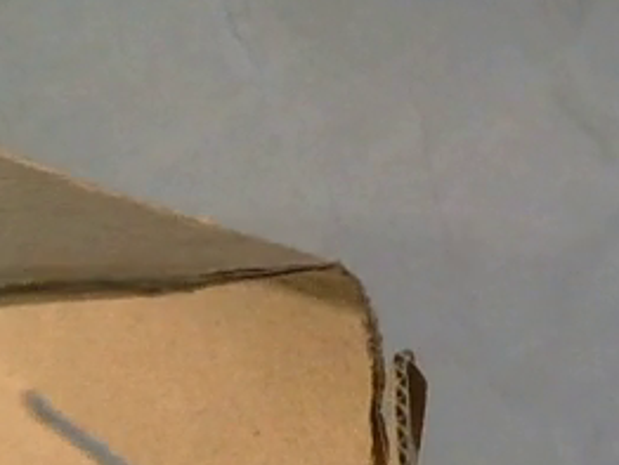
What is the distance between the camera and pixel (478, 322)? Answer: 12.4 in
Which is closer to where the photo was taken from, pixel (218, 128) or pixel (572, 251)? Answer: Pixel (218, 128)
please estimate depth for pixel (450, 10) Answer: 9.9 in
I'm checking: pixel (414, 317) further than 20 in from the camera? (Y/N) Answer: N
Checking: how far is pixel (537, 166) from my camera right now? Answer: 11.4 in
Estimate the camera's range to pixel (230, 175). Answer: 10.0 in
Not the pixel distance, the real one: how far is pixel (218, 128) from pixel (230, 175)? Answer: 0.6 in
